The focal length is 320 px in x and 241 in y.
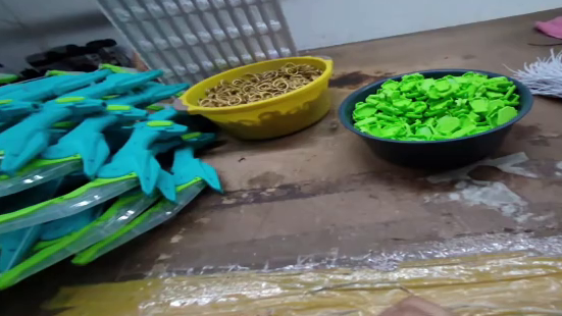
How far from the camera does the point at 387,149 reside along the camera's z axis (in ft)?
1.647

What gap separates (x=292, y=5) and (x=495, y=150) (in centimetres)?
199.4

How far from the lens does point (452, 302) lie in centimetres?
27.7

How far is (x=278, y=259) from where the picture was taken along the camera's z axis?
1.321ft

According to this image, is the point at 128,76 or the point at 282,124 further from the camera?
the point at 128,76

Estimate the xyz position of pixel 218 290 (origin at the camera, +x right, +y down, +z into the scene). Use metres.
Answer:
(-0.063, 0.195, 0.397)

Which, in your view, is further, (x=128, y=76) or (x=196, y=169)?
(x=128, y=76)

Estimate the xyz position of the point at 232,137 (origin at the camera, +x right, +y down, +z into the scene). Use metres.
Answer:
(-0.096, -0.059, 0.722)

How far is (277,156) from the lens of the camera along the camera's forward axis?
23.82 inches

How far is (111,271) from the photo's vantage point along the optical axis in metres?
0.499

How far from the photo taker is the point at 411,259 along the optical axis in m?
0.332

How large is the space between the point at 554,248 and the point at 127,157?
22.78 inches

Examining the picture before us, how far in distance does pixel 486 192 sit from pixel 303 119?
38.4 centimetres

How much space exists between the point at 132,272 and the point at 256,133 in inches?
13.35

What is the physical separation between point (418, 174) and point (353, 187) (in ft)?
0.323

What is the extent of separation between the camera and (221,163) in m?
0.651

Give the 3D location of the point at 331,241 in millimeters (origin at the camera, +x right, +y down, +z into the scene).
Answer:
(63, 136, 394)

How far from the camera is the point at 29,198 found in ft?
1.955

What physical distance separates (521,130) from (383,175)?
0.824 feet

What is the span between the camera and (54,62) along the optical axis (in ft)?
7.622
